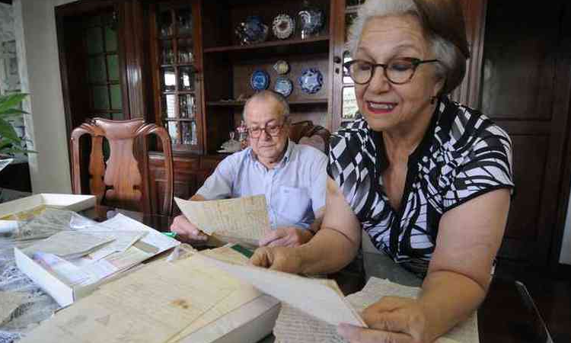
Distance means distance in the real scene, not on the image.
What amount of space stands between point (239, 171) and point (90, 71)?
2.61 m

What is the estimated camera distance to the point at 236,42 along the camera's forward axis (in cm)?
278

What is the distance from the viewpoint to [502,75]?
239cm

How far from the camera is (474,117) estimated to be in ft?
2.28

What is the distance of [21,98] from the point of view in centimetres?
121

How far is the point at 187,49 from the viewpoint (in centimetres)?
267

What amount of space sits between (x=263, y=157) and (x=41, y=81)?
287 centimetres

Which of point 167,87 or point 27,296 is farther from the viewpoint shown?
point 167,87

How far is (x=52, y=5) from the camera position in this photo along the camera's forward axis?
3.10m

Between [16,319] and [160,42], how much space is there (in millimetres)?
2624

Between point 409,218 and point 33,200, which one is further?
point 33,200

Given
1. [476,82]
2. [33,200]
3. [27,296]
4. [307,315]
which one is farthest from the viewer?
[476,82]

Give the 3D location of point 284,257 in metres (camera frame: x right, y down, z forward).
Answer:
(0.00, 0.17, 0.64)

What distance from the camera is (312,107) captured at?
2622 millimetres

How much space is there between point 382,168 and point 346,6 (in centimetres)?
160

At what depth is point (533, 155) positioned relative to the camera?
2.37 metres

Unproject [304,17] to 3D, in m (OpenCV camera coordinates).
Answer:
(0.13, -1.11, 2.40)

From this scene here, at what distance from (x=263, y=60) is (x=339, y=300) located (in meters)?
2.62

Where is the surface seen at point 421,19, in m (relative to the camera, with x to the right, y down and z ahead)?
(0.26, -0.29, 0.64)

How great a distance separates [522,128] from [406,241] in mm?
2166

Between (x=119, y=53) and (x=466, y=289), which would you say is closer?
(x=466, y=289)

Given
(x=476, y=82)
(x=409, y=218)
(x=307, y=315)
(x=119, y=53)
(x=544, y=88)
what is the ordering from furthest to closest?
(x=119, y=53)
(x=544, y=88)
(x=476, y=82)
(x=409, y=218)
(x=307, y=315)

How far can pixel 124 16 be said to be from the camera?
2657 mm
